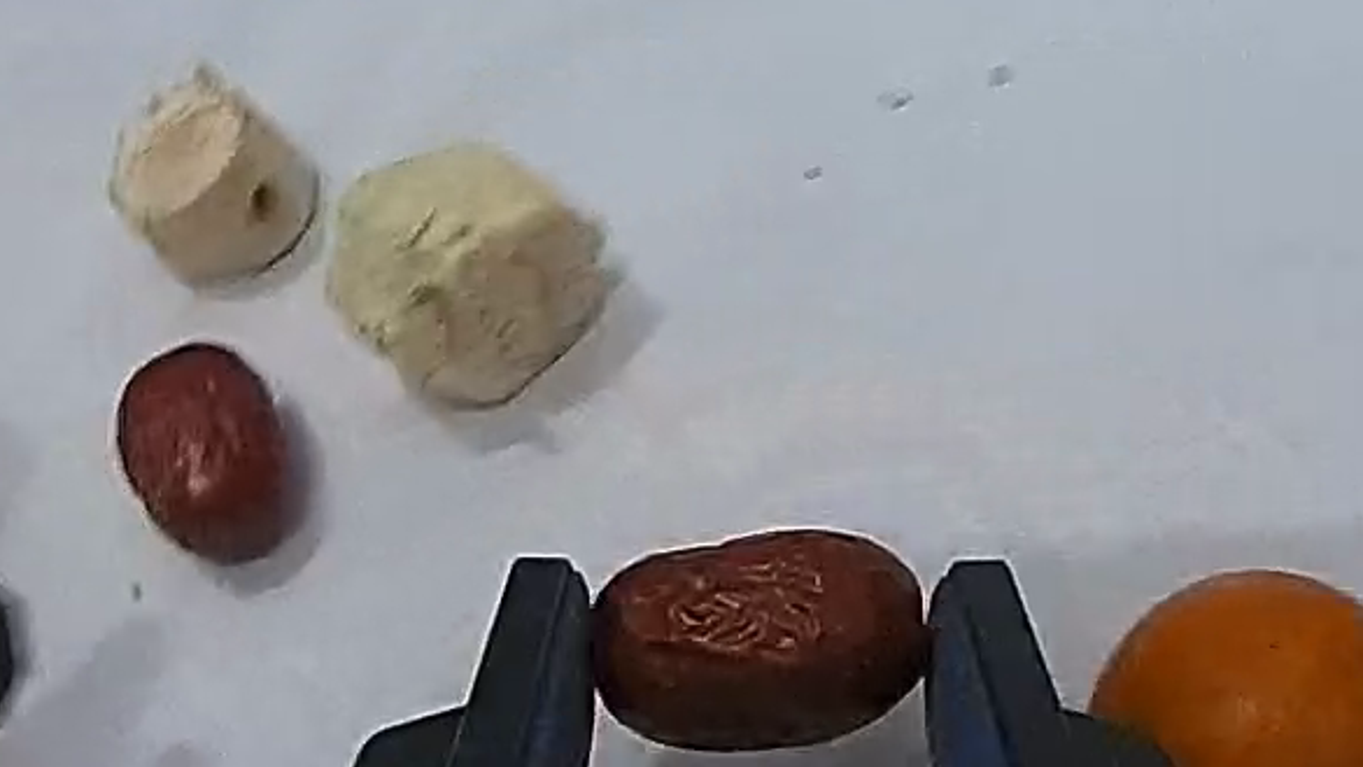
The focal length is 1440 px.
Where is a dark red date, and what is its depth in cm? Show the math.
Location: (763, 637)
Opposite edges: (750, 533), (772, 751)
Span in pixels = √((772 - 750)² + (751 - 533)²) = 219 px
True span ≈ 1.9 cm
Distance from the camera = focal length × true span / span in pixels = 1440 × 1.9 / 219 = 12.5 cm
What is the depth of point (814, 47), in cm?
21.0
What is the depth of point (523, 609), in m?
0.113
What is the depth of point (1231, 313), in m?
0.166
